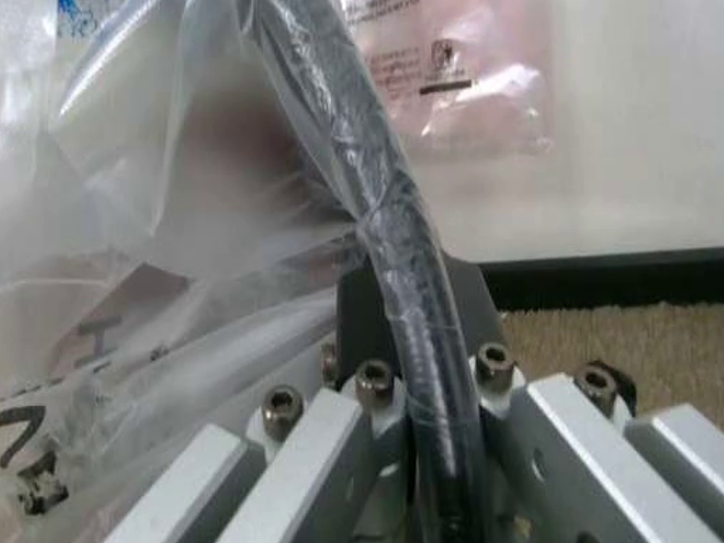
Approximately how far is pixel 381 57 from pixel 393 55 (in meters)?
0.010

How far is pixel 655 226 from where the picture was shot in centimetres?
41.7

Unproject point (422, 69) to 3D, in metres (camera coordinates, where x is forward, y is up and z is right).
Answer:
(0.315, 0.105, 0.041)

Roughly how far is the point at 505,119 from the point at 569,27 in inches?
4.19

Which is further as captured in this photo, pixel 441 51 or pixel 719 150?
pixel 719 150

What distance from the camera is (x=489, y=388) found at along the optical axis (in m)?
0.092

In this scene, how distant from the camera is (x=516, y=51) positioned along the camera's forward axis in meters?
0.280

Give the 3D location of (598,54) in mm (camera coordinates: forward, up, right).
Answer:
(356, 127, 184)

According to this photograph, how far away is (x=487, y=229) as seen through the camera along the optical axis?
464 mm

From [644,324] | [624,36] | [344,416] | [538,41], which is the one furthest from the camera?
[644,324]

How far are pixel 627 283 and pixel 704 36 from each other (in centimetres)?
17.9

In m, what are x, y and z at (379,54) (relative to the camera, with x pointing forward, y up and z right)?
(0.324, 0.116, 0.012)

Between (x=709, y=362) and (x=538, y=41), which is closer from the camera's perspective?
(x=538, y=41)

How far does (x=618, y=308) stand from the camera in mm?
461

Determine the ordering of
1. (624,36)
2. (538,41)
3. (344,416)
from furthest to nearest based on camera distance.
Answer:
1. (624,36)
2. (538,41)
3. (344,416)

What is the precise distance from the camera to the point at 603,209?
42.1cm

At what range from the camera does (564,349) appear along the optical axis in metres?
0.455

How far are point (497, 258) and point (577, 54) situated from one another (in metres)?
0.170

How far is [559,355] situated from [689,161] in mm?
167

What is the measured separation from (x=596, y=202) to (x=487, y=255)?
0.108 meters

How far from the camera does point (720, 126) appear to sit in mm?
362

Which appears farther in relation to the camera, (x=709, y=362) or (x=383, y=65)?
(x=709, y=362)

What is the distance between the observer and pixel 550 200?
431mm
